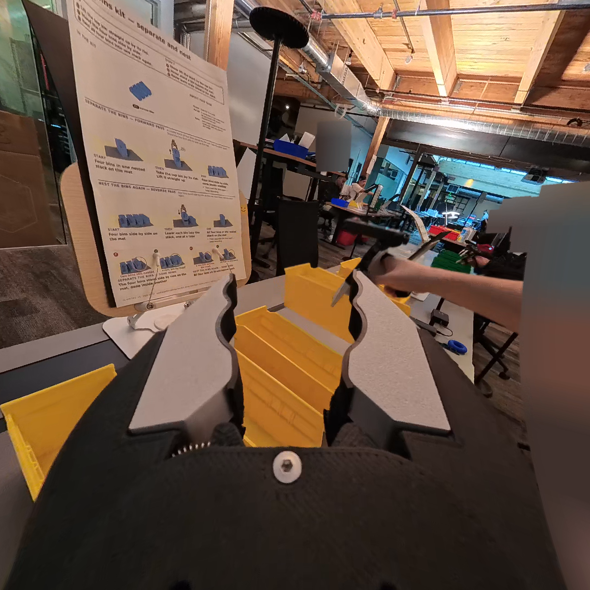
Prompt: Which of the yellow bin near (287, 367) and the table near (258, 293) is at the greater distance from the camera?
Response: The table.

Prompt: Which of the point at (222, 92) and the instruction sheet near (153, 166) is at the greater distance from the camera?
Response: The point at (222, 92).

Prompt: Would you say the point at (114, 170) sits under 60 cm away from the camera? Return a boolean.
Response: True

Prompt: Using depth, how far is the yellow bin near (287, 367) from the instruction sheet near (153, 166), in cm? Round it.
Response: 42 cm.

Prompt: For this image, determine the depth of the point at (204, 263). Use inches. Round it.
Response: 20 in.

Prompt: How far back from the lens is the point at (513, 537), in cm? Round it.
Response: 4 cm.

